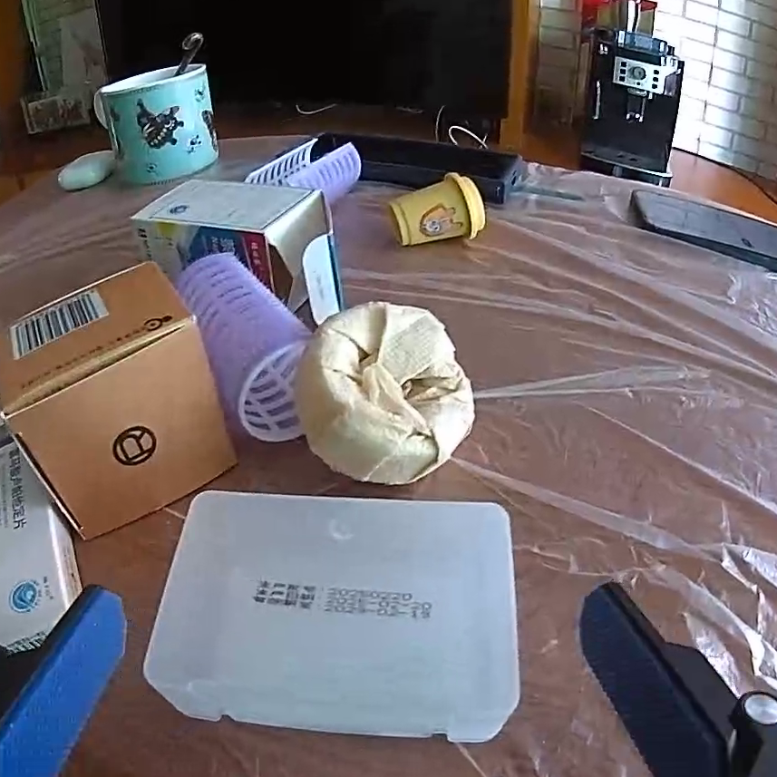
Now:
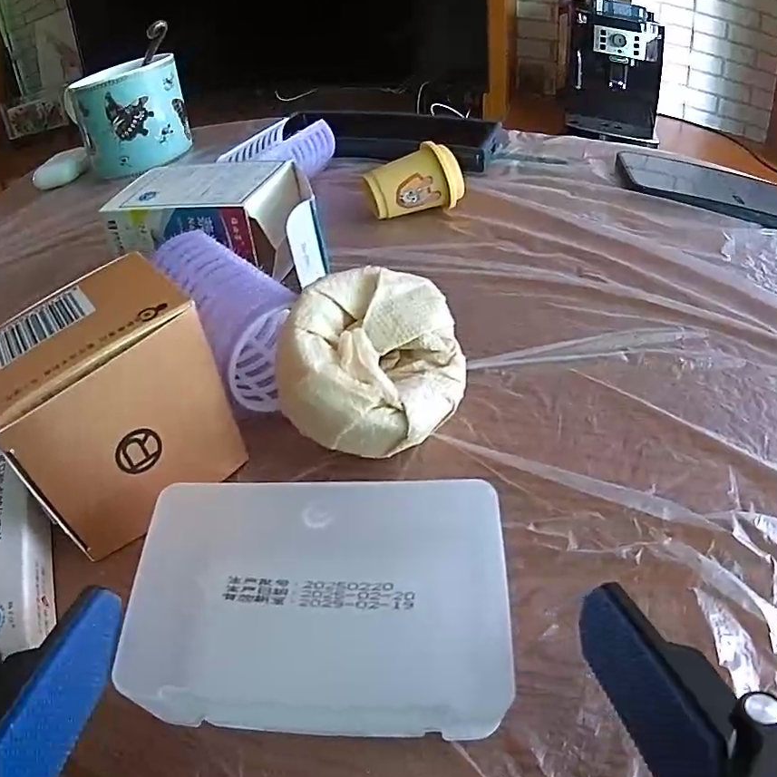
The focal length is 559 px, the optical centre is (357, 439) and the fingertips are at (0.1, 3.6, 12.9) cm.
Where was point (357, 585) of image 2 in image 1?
[378, 594]
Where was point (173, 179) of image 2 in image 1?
[203, 196]
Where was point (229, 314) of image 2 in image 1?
[246, 342]
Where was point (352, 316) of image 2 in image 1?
[366, 352]
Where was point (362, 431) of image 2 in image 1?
[397, 460]
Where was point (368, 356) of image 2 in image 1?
[392, 389]
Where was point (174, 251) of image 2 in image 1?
[201, 273]
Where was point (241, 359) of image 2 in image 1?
[255, 385]
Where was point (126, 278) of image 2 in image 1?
[140, 287]
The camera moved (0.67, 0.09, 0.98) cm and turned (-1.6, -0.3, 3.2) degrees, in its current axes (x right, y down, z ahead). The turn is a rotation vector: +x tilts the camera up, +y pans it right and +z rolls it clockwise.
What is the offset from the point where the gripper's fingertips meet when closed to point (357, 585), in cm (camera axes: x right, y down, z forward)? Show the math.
Match in image 1: (378, 594)
Lens distortion: small
Corrected for the turn = (378, 594) rotated by (1.6, 0.3, -3.2) degrees = (389, 576)
Disparity in x = 389 - 357 = 32 px
Pixels from centre = 389 - 357 = 32 px
Depth = (focal length * move right - pixels from centre * move ahead) / disparity = (559 * 0.67 - 32 * 0.98) / 32 = (374.53 - 31.36) / 32 = 343.17 / 32 = 10.7 cm
Right of the camera = (x - centre x) * depth / focal length = (357 - 357) * 10.7 / 559 = 0.0 cm
Down from the camera = (y - centre y) * depth / focal length = (585 - 439) * 10.7 / 559 = 2.8 cm
Offset = (right, down, depth) - fingertips = (0.0, 2.8, 10.7) - (0.1, 3.6, 12.9) = (-0.1, -0.8, -2.2) cm
Between the fingers? maybe
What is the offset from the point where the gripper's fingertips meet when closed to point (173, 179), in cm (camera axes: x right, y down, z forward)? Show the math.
Match in image 1: (203, 196)
Lens distortion: too large to triangulate
Estimated depth ≈ 21.5 cm
Right of the camera ≈ -8.0 cm
Down from the camera ≈ -11.3 cm
Offset = (right, down, depth) - fingertips = (-8.0, -11.3, 21.5) - (0.1, 3.6, 12.9) = (-8.1, -14.9, 8.6) cm
Between the fingers? no
